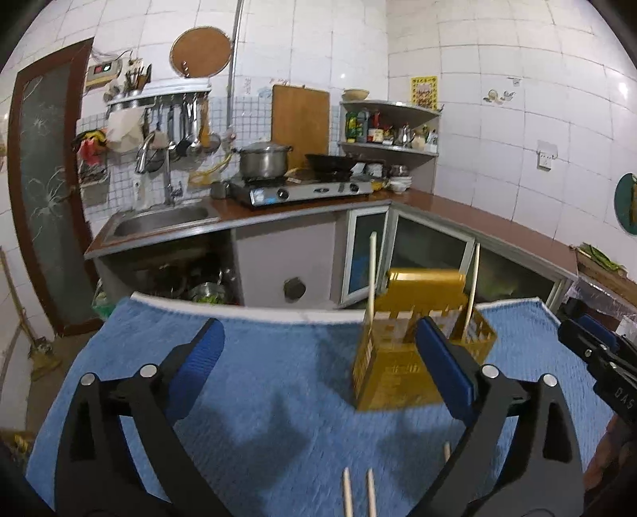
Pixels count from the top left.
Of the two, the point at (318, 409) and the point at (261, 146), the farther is the point at (261, 146).
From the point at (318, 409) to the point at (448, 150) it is 1.81 m.
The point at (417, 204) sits 1.32 m from the camera.
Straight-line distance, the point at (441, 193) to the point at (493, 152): 0.53 m.
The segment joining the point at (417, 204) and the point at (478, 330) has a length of 1.20 m.
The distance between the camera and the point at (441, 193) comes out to 1.65 m.
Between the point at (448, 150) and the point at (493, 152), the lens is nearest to the point at (493, 152).
